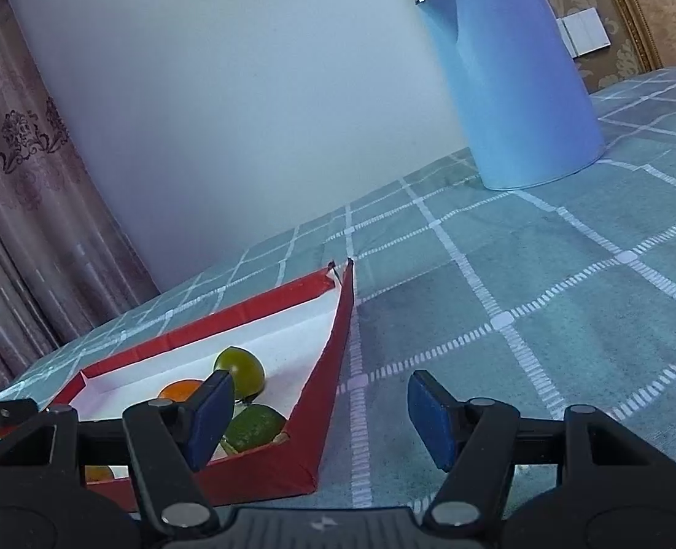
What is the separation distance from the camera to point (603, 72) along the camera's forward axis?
80.1cm

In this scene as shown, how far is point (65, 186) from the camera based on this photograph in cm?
129.7

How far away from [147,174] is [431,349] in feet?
4.221

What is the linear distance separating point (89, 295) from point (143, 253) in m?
0.246

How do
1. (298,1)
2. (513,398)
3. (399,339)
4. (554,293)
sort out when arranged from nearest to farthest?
(513,398), (554,293), (399,339), (298,1)

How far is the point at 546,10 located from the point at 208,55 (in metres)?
0.983

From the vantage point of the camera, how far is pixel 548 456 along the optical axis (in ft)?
0.277

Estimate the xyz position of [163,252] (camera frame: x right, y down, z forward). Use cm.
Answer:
(-57.0, -7.1, 142.9)

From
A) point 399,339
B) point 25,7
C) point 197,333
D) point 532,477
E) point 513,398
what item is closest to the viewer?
point 532,477

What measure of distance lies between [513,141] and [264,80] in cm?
87.1

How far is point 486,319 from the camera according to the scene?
257mm

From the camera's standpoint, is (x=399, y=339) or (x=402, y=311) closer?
(x=399, y=339)

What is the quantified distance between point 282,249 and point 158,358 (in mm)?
272

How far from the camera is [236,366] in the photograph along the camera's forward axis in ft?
0.940

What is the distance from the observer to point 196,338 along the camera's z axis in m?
0.395

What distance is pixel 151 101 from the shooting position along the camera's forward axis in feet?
3.955

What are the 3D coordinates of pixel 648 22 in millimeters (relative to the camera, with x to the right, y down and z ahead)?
(704, -562, 741)

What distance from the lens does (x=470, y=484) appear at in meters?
0.064

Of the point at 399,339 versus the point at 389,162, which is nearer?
the point at 399,339

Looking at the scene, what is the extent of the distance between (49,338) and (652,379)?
130.4 centimetres

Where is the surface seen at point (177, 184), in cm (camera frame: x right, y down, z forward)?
(-48.0, -27.0, 130.4)

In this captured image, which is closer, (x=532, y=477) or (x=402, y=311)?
(x=532, y=477)

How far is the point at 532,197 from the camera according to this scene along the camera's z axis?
0.387 metres
